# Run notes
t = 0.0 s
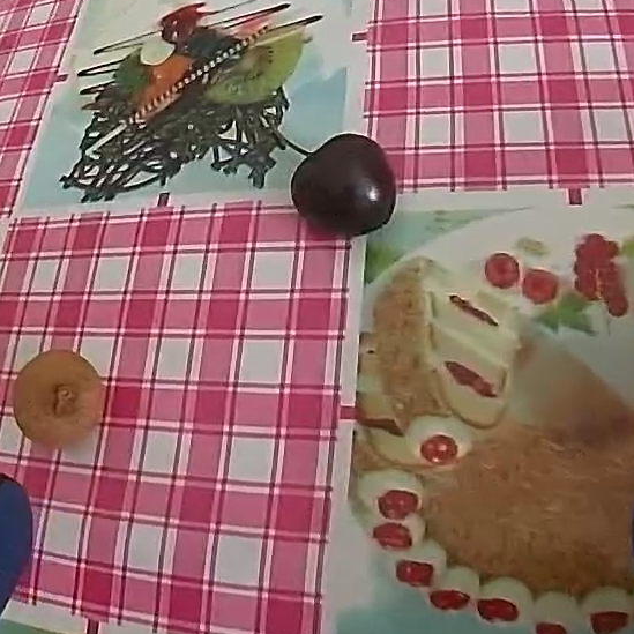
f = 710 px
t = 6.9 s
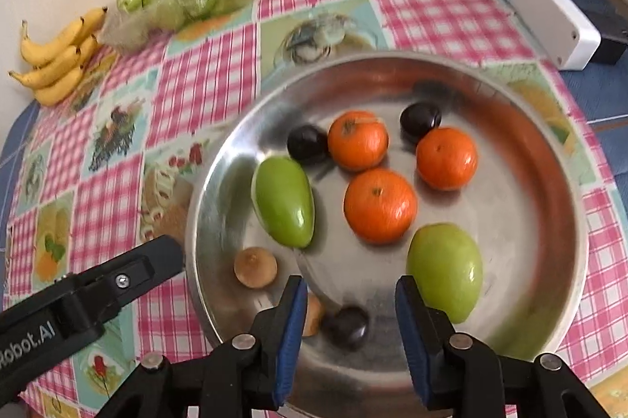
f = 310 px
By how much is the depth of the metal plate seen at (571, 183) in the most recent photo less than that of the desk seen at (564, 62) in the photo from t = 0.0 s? 2.5 inches
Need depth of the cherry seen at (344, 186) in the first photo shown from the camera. 7.0 inches
